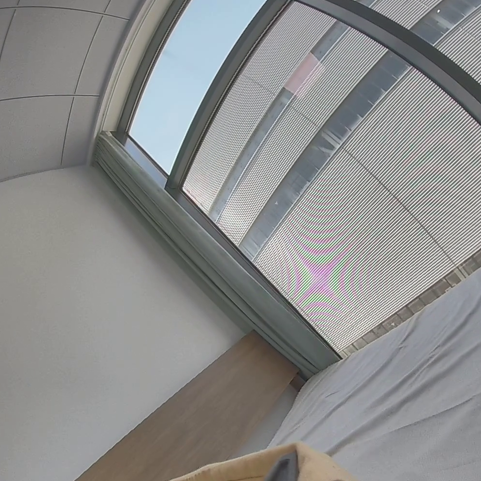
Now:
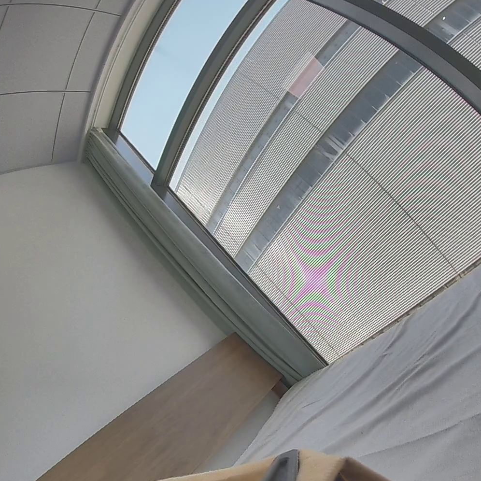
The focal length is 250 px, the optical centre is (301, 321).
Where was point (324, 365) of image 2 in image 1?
[338, 358]
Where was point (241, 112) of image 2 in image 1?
[256, 119]
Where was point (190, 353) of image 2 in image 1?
[214, 351]
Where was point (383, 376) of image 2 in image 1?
[402, 365]
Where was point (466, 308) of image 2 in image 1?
[472, 306]
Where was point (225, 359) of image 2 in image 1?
[247, 355]
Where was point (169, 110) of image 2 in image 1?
[180, 115]
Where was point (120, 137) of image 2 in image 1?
[128, 141]
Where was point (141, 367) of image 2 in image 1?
[168, 365]
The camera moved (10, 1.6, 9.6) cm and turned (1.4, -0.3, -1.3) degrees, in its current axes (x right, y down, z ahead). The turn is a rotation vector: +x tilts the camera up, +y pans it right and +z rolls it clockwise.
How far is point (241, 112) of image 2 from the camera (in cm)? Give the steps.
In image 1: (256, 119)
Lens distortion: too large to triangulate
Depth ≈ 106.0 cm
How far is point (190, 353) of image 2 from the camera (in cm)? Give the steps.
In image 1: (214, 351)
Lens distortion: too large to triangulate
Depth ≈ 129.3 cm
